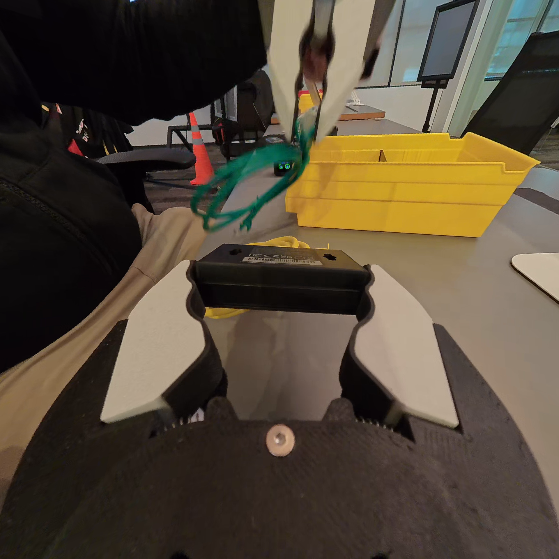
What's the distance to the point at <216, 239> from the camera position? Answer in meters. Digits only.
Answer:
0.374
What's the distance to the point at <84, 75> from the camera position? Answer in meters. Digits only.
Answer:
0.289
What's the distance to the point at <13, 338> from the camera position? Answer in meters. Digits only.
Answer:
0.205
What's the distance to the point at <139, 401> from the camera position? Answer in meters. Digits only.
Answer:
0.059
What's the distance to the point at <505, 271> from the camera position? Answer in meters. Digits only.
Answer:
0.279
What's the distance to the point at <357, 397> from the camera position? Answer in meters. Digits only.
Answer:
0.071
